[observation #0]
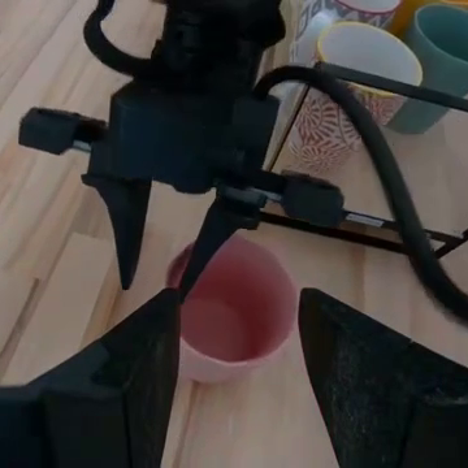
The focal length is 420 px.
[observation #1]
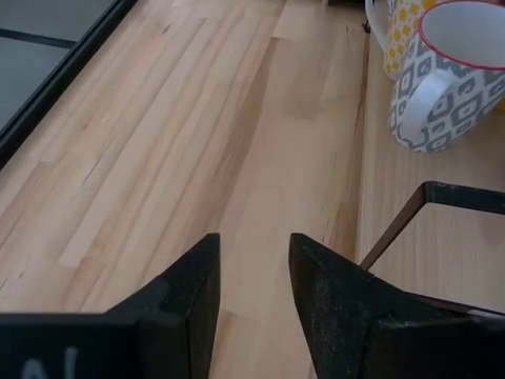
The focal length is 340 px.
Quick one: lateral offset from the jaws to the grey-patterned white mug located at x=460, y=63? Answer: right: 5.9 in
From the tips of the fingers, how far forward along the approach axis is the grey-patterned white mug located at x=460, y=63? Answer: approximately 6.1 in
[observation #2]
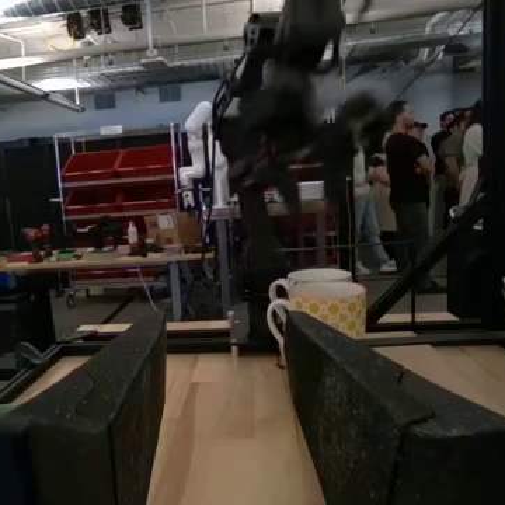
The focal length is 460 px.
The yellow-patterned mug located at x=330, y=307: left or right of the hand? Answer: right
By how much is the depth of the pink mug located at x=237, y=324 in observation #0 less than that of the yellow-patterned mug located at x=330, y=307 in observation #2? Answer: 6.9 in
